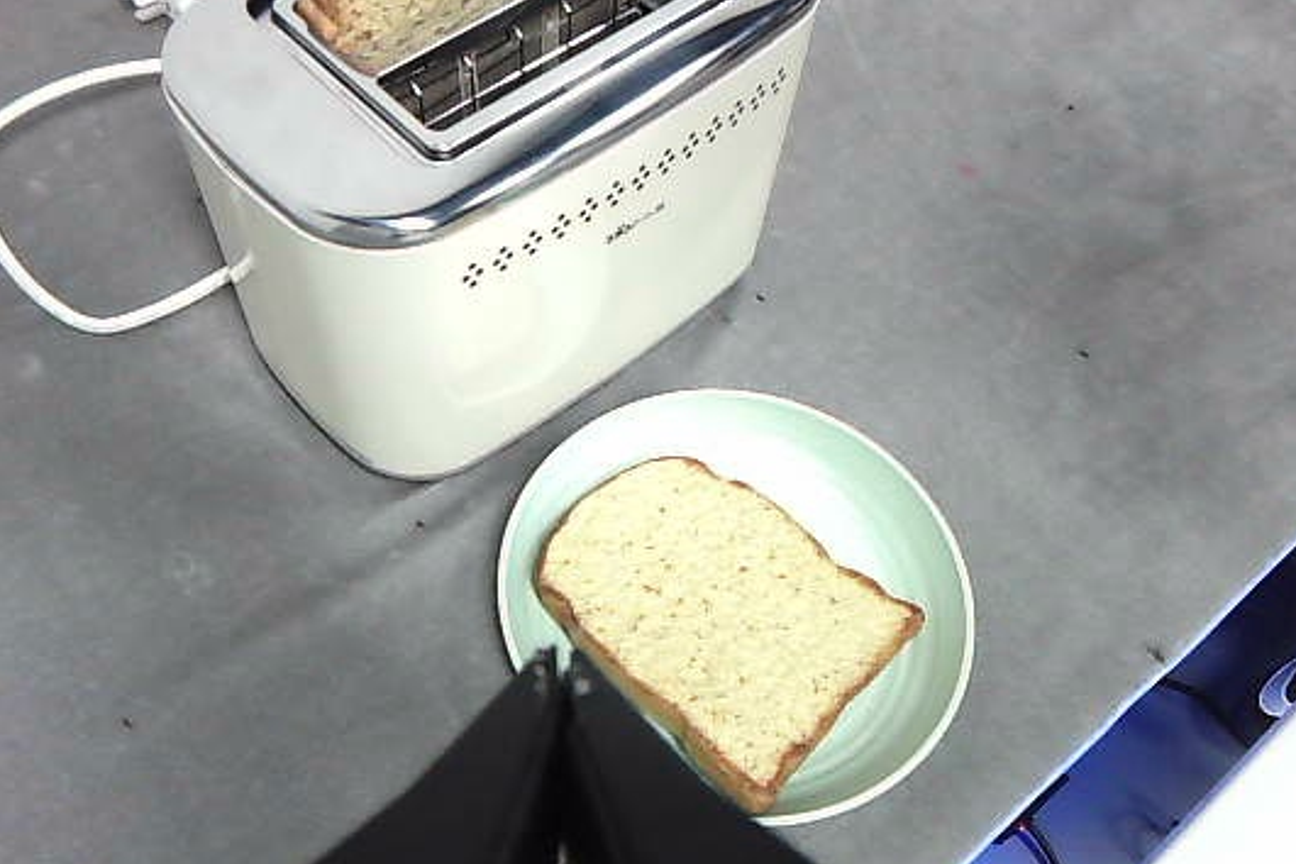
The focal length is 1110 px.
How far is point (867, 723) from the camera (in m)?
0.456
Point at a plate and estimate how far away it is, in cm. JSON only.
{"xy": [804, 460], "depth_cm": 52.8}
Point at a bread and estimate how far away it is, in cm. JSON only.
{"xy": [674, 572], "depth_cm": 48.2}
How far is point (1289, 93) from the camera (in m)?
0.675
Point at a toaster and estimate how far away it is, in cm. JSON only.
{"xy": [462, 230], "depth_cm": 37.4}
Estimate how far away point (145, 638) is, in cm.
48.5
